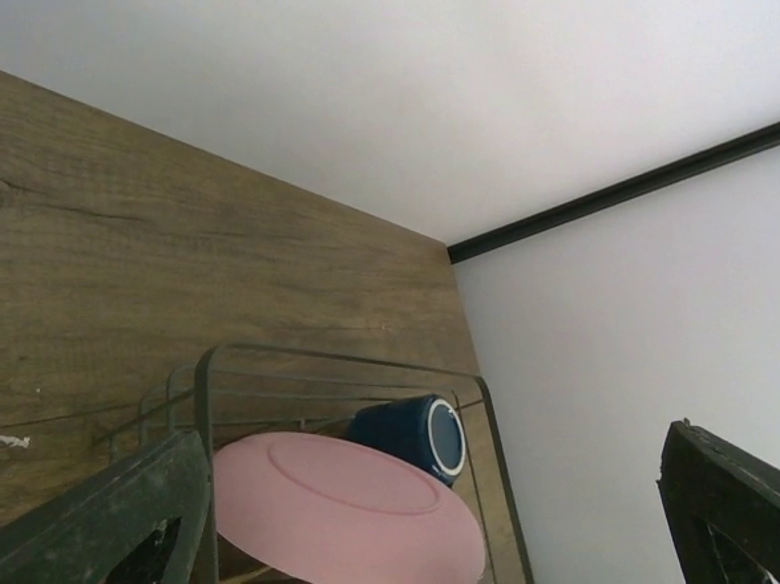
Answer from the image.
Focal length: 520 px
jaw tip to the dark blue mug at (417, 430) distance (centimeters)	40
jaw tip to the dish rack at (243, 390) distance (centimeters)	37
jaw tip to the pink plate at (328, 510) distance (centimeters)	22
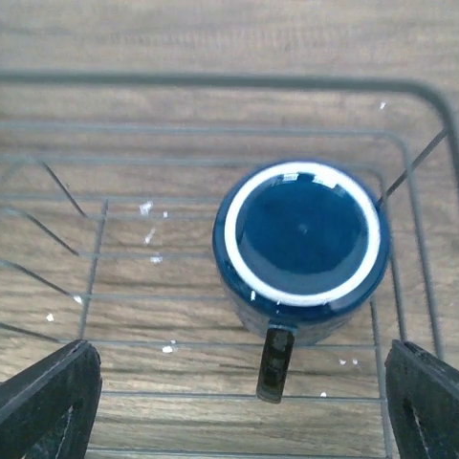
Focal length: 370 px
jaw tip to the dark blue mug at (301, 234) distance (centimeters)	9
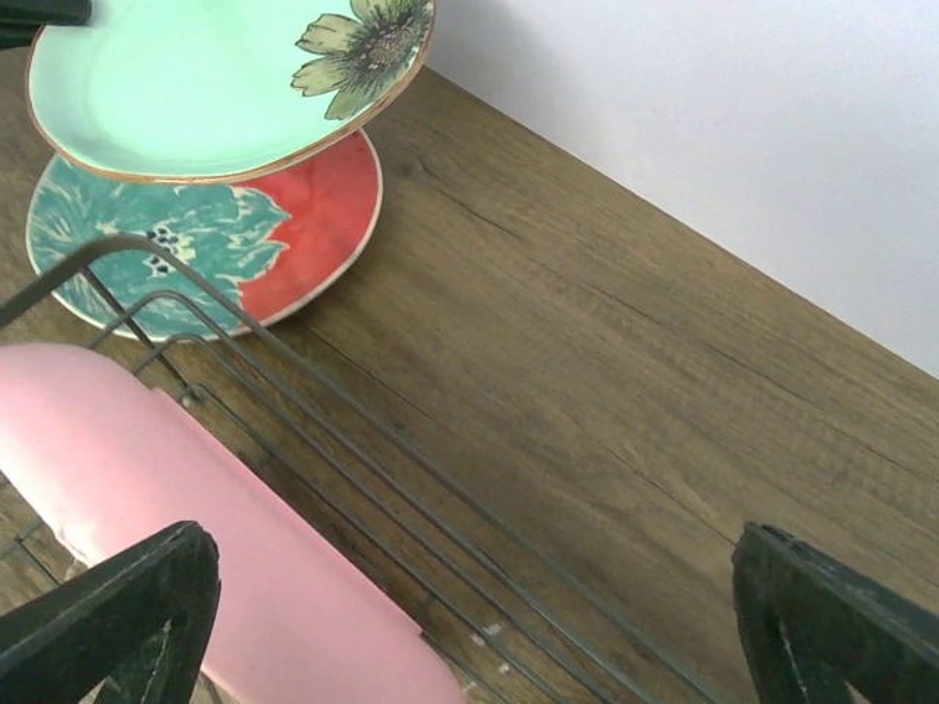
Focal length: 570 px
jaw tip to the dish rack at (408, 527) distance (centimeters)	21
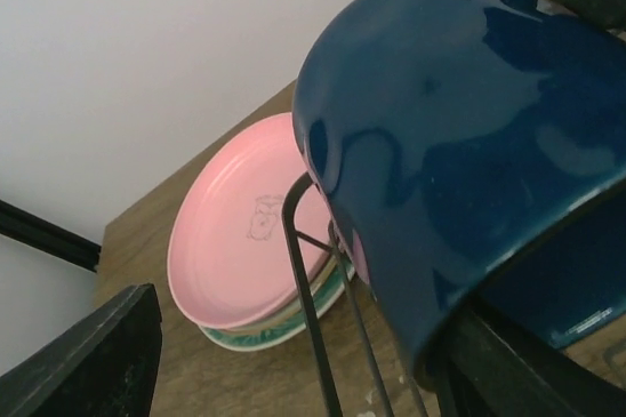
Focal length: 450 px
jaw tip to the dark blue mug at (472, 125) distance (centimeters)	5
